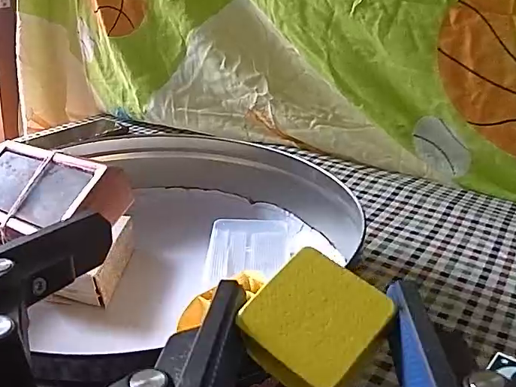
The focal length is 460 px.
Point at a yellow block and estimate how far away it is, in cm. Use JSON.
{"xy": [315, 325], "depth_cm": 10.2}
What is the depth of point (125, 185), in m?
0.154
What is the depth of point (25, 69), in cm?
64.0
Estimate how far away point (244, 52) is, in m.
0.525
